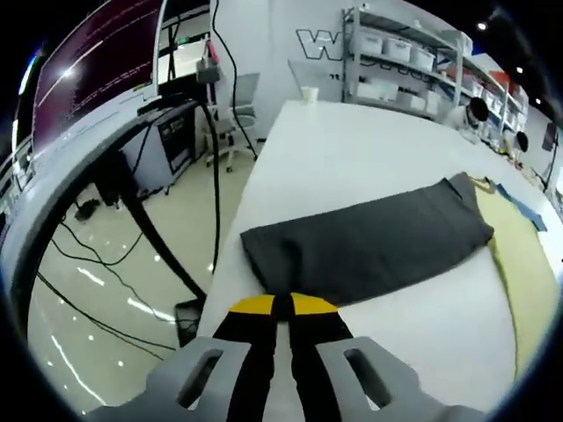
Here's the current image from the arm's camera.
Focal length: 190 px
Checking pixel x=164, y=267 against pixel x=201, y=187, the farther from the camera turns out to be pixel x=201, y=187.
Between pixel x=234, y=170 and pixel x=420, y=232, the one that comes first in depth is pixel x=420, y=232.
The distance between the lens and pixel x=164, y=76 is 2137 mm.
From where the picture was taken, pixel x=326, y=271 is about 131 mm away.
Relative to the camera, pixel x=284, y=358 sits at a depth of 86 mm.
